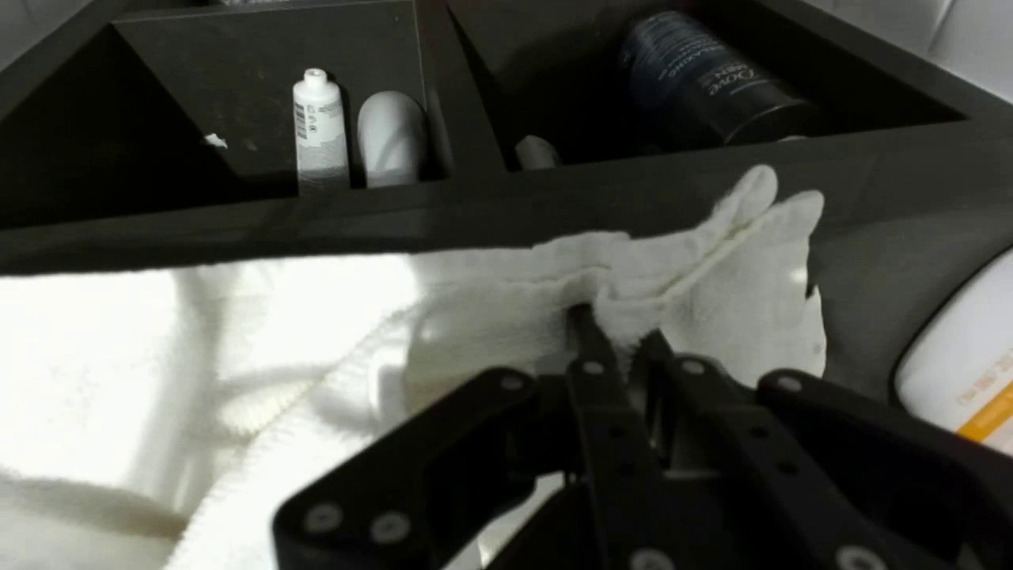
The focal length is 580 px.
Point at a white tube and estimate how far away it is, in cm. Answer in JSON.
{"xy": [321, 143], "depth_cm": 40.6}
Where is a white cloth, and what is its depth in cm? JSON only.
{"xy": [206, 381], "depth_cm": 16.7}
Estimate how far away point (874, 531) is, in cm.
7.4
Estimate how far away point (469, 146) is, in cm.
22.5
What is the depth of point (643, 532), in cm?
7.3
